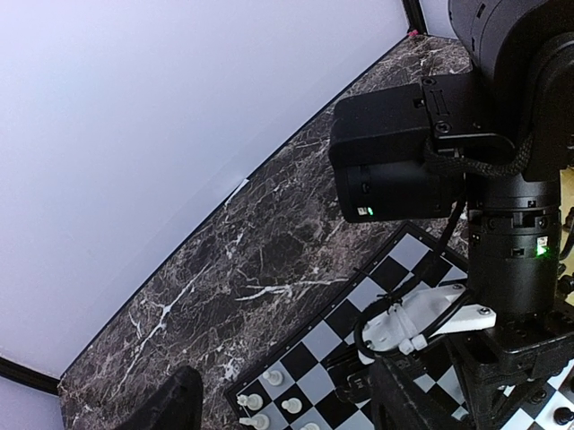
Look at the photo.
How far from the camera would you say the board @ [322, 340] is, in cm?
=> Around 29.0 cm
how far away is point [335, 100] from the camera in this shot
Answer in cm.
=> Around 54.6 cm
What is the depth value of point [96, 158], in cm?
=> Around 39.4 cm
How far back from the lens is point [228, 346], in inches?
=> Around 14.0 in
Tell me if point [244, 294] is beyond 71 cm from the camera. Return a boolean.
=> False
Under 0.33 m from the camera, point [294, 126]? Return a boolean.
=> False
